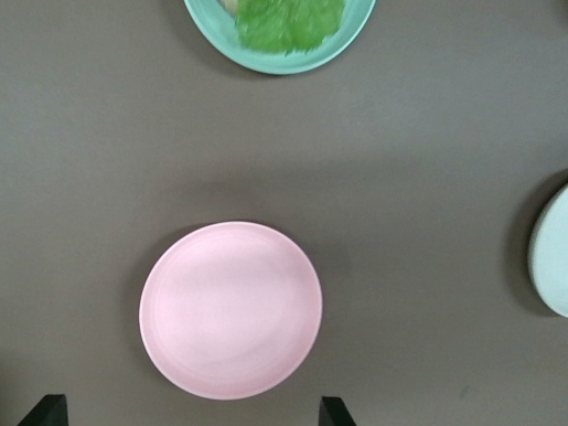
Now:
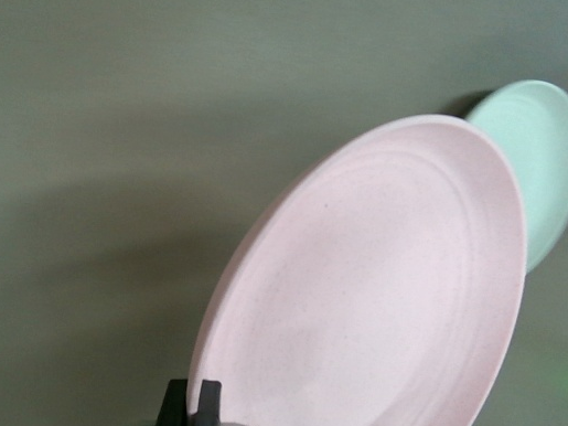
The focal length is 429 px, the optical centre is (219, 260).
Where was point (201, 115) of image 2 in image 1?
[368, 165]
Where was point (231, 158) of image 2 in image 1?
[383, 194]
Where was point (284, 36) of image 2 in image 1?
[428, 120]
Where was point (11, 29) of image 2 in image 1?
[272, 110]
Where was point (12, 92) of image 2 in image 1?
[265, 144]
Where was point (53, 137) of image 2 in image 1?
[281, 171]
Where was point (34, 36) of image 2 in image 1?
[283, 115]
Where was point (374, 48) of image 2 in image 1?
[491, 129]
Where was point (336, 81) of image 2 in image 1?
[461, 150]
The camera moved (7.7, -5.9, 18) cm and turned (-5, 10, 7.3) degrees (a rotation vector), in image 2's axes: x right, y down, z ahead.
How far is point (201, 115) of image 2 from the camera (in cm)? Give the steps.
Same point in image 1: (368, 165)
Lens distortion: small
With the camera's turn undone = (368, 165) rotated by (5, -10, -7.3) degrees = (276, 116)
Disparity in x = 276 - 201 = 75 px
Pixels from centre = 276 - 219 = 57 px
Depth = (focal length * move right - pixels from centre * move ahead) / disparity = (429 * 7.7 - 57 * 18) / 75 = (3303.3 - 1026) / 75 = 2277.3 / 75 = 30.4 cm
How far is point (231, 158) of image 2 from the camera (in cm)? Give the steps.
Same point in image 1: (383, 194)
Lens distortion: small
With the camera's turn undone = (383, 194) rotated by (5, -10, -7.3) degrees = (293, 144)
Disparity in x = 293 - 231 = 62 px
Pixels from centre = 293 - 219 = 74 px
Depth = (focal length * move right - pixels from centre * move ahead) / disparity = (429 * 7.7 - 74 * 18) / 62 = (3303.3 - 1332) / 62 = 1971.3 / 62 = 31.8 cm
